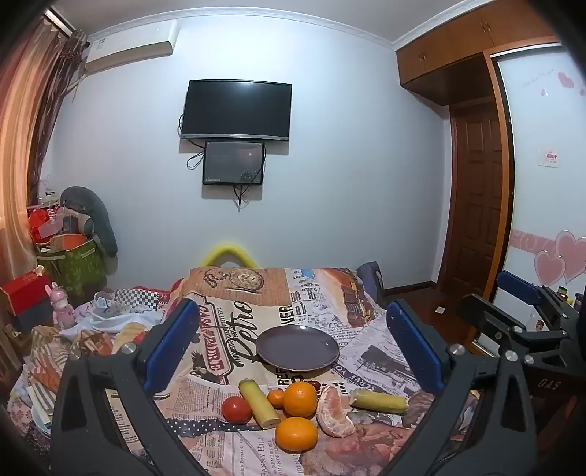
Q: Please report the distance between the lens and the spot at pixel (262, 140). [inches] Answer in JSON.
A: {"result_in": 55.4}
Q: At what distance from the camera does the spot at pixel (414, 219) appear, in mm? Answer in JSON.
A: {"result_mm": 1932}
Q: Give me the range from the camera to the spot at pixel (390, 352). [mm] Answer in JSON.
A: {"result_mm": 478}
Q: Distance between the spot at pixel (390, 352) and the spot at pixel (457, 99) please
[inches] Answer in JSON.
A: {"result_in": 94.9}
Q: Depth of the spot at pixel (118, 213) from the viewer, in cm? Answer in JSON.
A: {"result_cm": 126.4}
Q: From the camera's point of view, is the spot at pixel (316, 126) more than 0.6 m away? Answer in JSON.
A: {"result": true}
